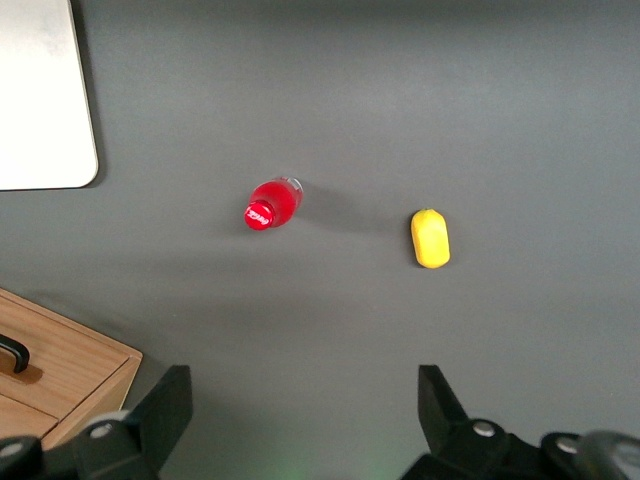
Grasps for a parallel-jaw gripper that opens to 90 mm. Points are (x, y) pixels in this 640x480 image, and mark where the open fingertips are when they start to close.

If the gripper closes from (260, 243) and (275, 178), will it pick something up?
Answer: Yes

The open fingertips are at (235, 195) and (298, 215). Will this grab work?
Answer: Yes

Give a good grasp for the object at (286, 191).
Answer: [[250, 190], [289, 224]]

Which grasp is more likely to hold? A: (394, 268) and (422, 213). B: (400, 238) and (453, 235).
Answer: B

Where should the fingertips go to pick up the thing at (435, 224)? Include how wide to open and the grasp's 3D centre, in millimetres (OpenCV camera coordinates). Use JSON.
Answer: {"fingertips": [[405, 240], [450, 233]], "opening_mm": 63, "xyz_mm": [143, -5, 536]}

